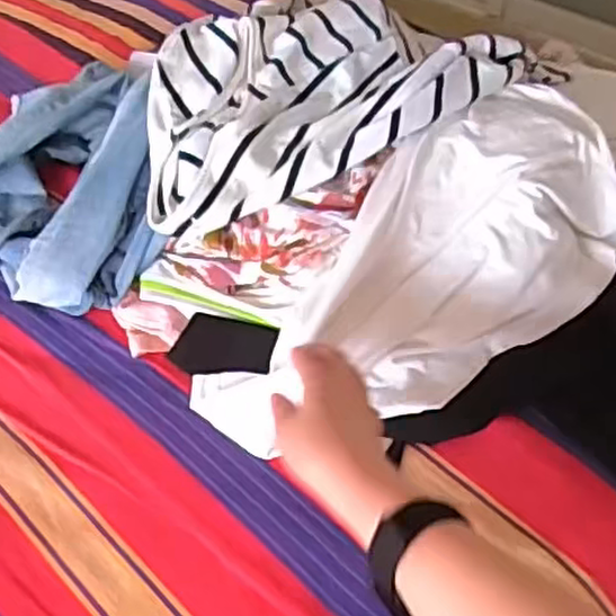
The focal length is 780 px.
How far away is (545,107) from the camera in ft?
2.503

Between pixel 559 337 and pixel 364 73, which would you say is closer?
pixel 559 337

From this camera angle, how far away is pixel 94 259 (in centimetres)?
70.2

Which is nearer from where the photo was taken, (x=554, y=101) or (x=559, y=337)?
(x=559, y=337)

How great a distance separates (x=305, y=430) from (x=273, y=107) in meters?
0.347

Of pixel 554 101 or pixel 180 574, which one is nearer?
pixel 180 574

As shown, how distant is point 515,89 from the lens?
0.778m

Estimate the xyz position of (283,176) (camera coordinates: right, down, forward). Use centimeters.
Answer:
(-2.2, -11.6, 69.8)

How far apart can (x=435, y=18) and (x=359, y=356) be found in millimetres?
1327

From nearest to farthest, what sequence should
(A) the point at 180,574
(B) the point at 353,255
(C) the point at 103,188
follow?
(A) the point at 180,574, (B) the point at 353,255, (C) the point at 103,188

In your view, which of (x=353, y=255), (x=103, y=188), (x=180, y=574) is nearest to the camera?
(x=180, y=574)

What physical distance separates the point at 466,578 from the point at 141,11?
938mm

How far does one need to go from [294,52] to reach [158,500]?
0.446 meters

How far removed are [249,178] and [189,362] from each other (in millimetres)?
170

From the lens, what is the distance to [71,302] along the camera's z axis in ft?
2.289

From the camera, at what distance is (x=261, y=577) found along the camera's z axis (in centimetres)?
55.1

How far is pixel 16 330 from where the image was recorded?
2.330 ft

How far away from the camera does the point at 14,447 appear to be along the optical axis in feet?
2.071

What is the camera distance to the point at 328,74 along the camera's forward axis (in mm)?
767

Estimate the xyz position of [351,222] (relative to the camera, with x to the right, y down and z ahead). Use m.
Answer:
(0.037, -0.073, 0.681)

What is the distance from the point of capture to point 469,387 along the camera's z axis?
0.651 meters

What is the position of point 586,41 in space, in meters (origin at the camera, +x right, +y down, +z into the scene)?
(0.550, -0.527, 1.616)

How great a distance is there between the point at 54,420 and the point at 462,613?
0.403 metres
